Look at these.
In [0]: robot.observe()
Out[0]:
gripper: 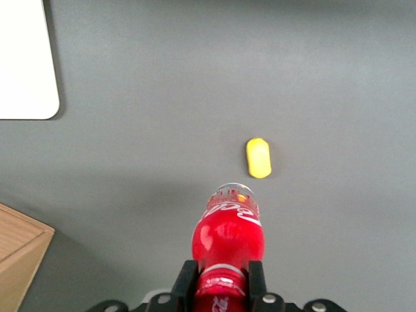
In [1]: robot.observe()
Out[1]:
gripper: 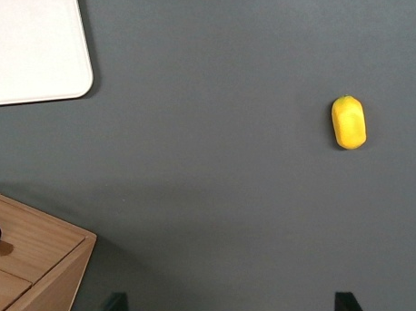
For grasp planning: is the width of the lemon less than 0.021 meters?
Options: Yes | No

No

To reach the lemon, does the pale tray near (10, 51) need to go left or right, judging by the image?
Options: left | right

right

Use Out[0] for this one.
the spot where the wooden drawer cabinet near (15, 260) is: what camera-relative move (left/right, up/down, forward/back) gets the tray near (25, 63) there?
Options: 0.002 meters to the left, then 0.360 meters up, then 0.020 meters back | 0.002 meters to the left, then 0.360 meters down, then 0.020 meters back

0.002 meters to the left, then 0.360 meters down, then 0.020 meters back

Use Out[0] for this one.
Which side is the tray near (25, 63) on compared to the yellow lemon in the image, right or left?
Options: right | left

left

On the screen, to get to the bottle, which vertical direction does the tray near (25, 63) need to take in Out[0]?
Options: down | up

down

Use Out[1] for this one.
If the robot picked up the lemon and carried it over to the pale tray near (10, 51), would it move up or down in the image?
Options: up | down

up

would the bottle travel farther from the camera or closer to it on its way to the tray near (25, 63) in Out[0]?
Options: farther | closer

farther

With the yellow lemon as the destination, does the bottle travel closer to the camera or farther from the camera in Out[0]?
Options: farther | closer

farther

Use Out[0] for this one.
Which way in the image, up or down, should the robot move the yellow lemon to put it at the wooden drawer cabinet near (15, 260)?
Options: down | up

down

